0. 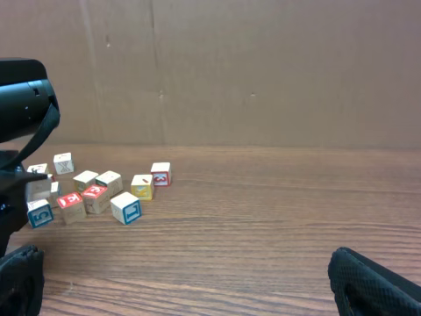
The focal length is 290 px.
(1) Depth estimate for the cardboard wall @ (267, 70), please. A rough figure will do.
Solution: 559 millimetres
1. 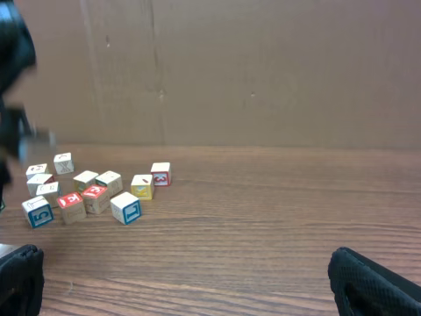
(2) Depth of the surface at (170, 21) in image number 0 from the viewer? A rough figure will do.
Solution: 535 millimetres
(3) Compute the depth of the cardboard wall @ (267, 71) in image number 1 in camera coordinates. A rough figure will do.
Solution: 560 millimetres
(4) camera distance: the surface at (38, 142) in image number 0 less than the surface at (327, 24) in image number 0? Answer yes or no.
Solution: yes
